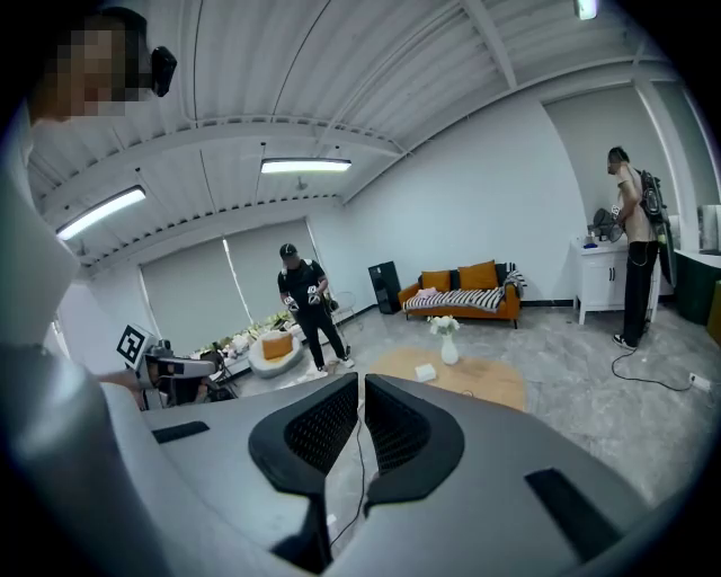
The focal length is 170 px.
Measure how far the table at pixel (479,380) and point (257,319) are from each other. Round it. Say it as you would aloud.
Three hundred forty-five centimetres
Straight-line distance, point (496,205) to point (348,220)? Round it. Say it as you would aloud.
Three hundred seven centimetres
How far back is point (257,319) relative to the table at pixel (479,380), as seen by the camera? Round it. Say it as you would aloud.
Two hundred twenty-four centimetres
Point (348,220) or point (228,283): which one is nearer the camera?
Point (228,283)
